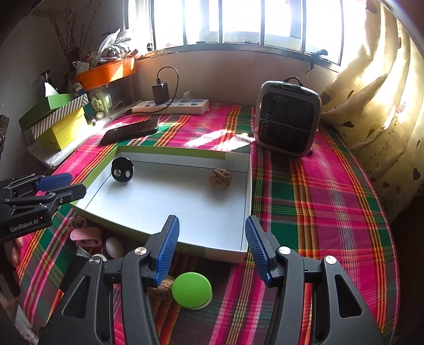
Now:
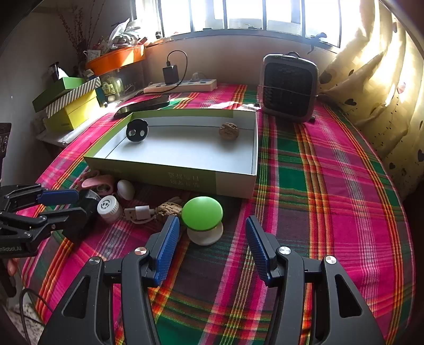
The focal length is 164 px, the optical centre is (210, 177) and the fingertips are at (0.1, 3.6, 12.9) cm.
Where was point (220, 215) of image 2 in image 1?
[209, 293]
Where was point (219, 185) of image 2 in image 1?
[209, 254]
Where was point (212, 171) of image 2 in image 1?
[201, 247]
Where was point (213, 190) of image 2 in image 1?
[202, 256]
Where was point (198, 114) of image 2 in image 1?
[187, 154]
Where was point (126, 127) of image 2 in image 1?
[110, 165]
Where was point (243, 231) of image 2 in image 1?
[232, 296]
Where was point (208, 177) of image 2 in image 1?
[198, 249]
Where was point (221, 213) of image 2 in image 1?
[210, 291]
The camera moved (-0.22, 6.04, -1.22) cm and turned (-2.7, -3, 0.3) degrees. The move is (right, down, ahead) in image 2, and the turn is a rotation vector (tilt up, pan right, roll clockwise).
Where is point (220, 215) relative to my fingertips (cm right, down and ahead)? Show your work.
In image 1: (209, 293)
Lens distortion: too large to triangulate
Depth by eye ~ 12.5 cm
Right of the camera = (x - centre x) * depth / focal length = (220 - 210) * 12.5 / 164 = 0.8 cm
Down from the camera = (y - centre y) * depth / focal length = (215 - 177) * 12.5 / 164 = 2.9 cm
Offset = (right, down, depth) - fingertips = (0.8, 2.9, 12.5) - (0.1, 3.6, 12.9) = (0.7, -0.7, -0.4) cm
Between the fingers? yes
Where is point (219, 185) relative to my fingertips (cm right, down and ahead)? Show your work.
In image 1: (209, 254)
Lens distortion: too large to triangulate
Depth by eye ~ 16.2 cm
Right of the camera = (x - centre x) * depth / focal length = (219 - 210) * 16.2 / 164 = 0.9 cm
Down from the camera = (y - centre y) * depth / focal length = (185 - 177) * 16.2 / 164 = 0.8 cm
Offset = (right, down, depth) - fingertips = (0.9, 0.8, 16.2) - (0.1, 3.6, 12.9) = (0.8, -2.8, 3.3) cm
Between the fingers? no
